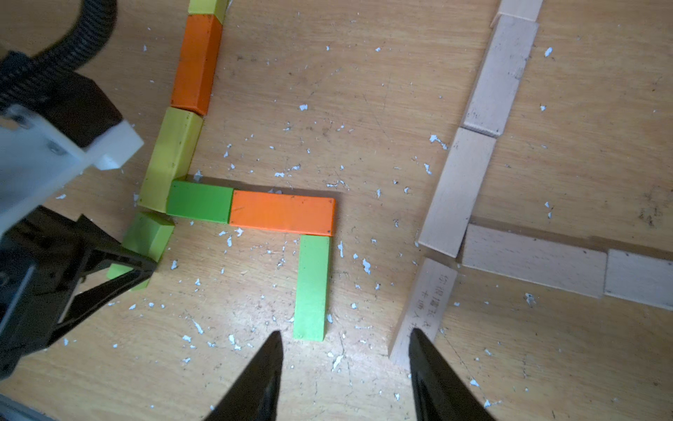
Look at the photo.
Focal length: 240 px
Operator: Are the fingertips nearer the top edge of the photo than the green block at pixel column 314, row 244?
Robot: No.
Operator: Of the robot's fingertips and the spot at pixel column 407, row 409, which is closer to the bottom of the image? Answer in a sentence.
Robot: The spot at pixel column 407, row 409 is closer to the bottom edge than the robot's fingertips.
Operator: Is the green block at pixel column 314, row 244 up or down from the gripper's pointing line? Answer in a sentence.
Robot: Move the gripper down.
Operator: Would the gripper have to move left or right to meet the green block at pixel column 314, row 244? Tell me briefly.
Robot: Left, I think.
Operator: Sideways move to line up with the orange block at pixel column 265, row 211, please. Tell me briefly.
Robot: Approximately 6.5 cm left.
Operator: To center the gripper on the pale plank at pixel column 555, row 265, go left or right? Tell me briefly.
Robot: Easy: right.
